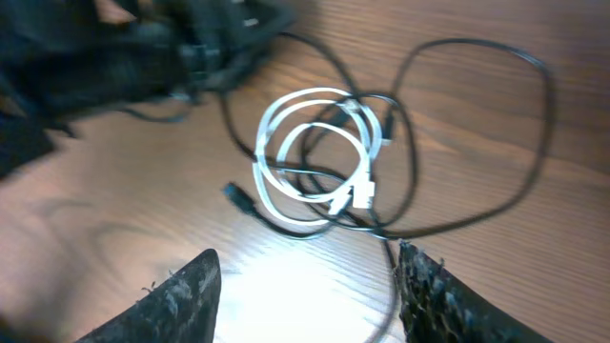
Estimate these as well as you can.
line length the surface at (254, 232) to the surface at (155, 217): 12.8 cm
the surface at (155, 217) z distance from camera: 36.5 cm
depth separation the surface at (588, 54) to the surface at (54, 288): 14.1 cm
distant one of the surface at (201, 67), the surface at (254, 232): the surface at (254, 232)
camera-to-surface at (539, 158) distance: 26.1 cm
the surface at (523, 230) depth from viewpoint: 25.9 cm
